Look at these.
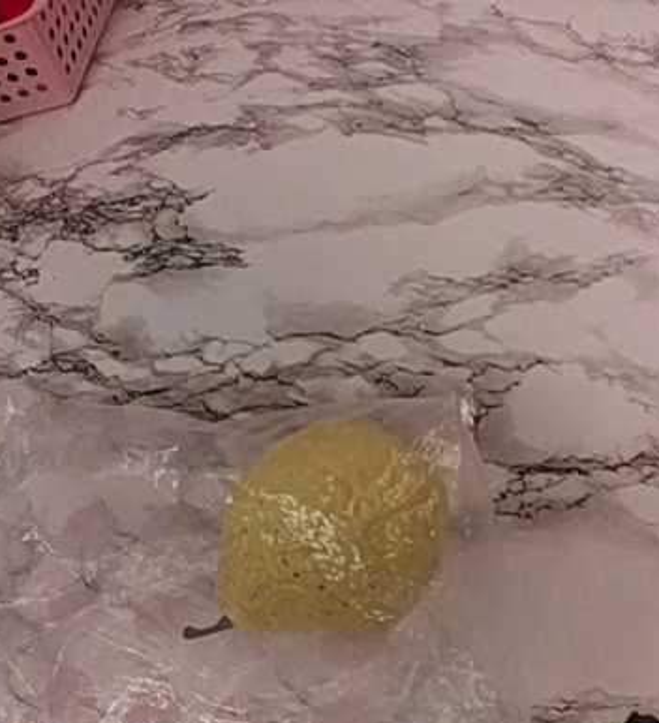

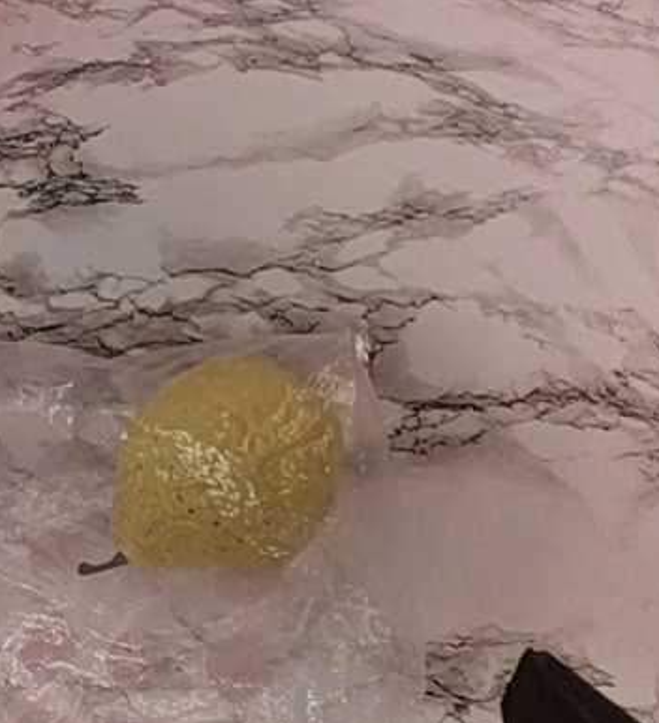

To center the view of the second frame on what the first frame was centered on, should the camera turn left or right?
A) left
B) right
A
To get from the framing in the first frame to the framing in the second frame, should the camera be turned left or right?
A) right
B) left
A
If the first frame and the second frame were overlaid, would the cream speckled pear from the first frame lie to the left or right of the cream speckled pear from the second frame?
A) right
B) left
A
